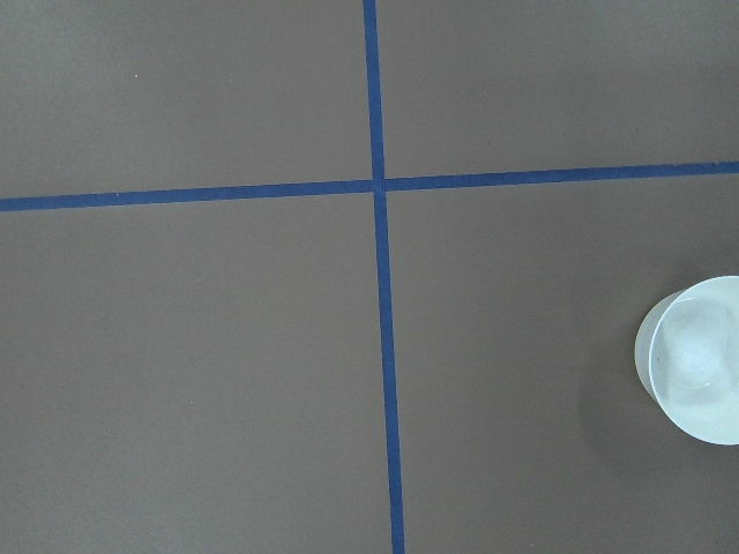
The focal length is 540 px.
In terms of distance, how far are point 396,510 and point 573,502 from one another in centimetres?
14.0

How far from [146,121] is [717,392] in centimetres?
49.4

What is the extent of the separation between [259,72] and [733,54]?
1.228ft

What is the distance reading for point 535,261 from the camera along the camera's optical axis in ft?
1.385

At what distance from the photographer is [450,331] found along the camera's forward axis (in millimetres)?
422

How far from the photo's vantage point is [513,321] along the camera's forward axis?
16.63 inches

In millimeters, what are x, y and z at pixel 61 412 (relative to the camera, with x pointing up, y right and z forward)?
(-104, -241, 419)

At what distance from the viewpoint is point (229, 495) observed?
0.421m

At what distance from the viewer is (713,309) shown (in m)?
0.420

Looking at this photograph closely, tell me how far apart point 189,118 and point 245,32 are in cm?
7.9

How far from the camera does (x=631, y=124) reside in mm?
422

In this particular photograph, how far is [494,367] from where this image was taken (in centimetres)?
42.2

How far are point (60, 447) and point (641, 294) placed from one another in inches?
18.57

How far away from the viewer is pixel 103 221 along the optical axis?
418 mm

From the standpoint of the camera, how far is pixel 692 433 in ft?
1.285

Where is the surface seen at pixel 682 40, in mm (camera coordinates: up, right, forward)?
(189, 247, 421)

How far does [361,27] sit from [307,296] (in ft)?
0.703

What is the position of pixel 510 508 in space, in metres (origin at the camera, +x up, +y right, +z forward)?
(-0.180, 0.111, 0.423)
